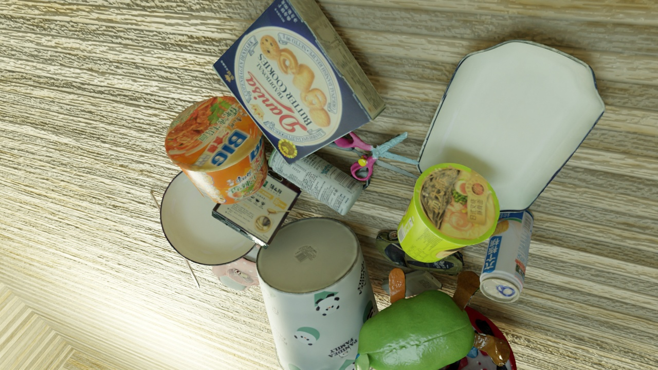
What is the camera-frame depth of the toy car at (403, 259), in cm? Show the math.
Edges: (375, 239), (462, 269)
Actual size across the line of sight ≈ 15.8 cm
Apparent size = √((462 − 375)² + (269 − 239)²) = 92 px
Focal length ≈ 470 px
Depth = focal length × actual size / apparent size = 470 × 15.8 / 92 = 80.7 cm
